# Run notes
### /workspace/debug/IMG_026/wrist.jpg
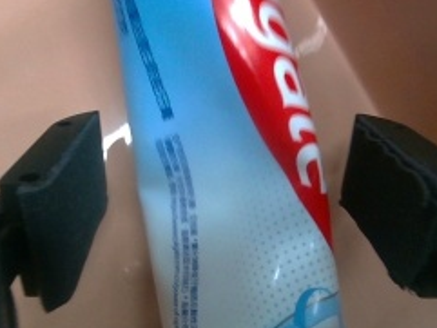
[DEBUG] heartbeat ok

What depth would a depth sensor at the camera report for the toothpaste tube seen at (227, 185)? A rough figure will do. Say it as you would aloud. Ten centimetres.
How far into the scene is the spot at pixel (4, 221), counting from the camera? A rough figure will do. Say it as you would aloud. Seven centimetres.
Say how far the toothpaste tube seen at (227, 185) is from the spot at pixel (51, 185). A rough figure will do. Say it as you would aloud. Four centimetres.
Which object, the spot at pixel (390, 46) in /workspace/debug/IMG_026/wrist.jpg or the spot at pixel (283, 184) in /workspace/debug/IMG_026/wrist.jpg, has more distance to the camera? The spot at pixel (390, 46) in /workspace/debug/IMG_026/wrist.jpg.
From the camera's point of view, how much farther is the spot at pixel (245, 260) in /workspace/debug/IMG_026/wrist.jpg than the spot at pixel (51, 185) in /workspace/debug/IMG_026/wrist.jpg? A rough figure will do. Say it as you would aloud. Two centimetres.
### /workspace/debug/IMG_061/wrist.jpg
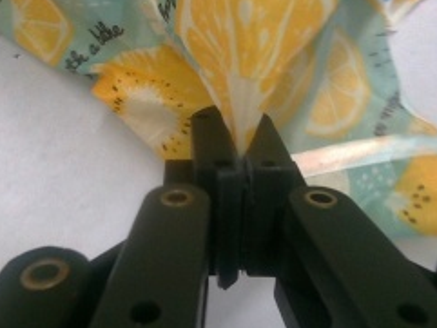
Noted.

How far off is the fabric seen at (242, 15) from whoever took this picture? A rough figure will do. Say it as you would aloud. Ten centimetres.
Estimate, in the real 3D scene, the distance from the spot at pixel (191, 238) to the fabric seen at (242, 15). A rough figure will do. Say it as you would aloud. Six centimetres.
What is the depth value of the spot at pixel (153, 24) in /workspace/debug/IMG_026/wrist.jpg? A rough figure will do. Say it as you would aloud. Eleven centimetres.
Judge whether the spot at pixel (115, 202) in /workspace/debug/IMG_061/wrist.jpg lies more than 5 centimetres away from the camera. Yep.
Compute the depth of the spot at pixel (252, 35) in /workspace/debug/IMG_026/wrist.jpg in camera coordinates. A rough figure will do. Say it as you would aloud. Ten centimetres.
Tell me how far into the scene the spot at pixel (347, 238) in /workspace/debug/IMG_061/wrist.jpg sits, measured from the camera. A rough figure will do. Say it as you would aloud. Seven centimetres.
